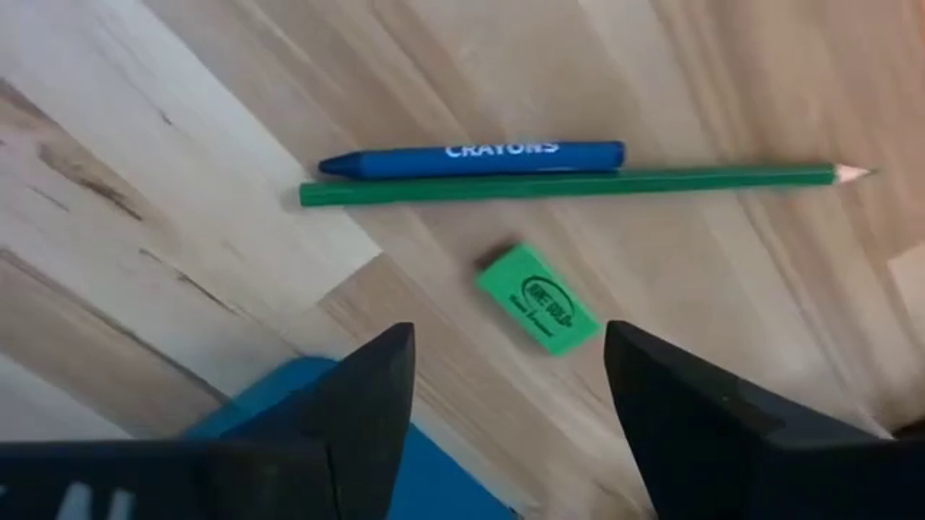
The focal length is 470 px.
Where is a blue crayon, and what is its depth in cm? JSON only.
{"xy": [473, 156], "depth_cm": 13.6}
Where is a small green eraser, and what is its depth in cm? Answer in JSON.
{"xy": [538, 301], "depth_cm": 15.9}
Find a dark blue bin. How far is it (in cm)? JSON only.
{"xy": [431, 474], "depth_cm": 19.8}
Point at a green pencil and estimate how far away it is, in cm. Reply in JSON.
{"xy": [580, 184], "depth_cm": 14.1}
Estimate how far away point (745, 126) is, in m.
0.139
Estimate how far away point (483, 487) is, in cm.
20.6
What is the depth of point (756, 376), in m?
0.184
